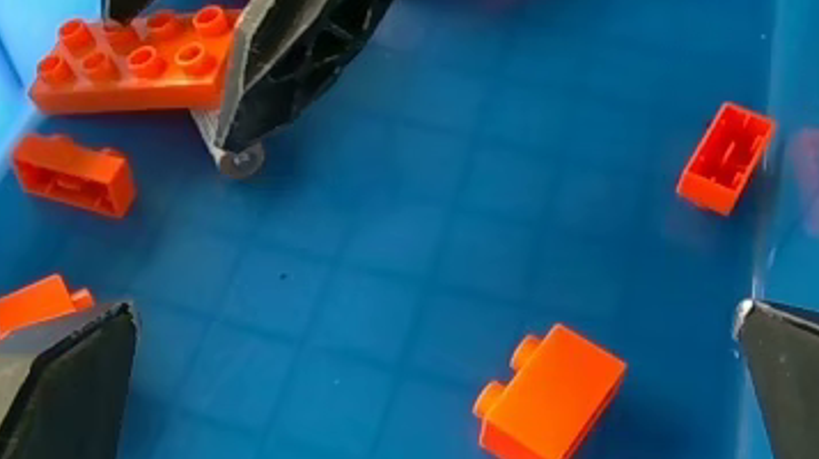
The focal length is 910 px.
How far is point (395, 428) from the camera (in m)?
0.210
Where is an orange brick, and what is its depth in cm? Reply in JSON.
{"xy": [537, 421], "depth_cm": 19.0}
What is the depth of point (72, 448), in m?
0.082
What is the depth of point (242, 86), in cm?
22.3
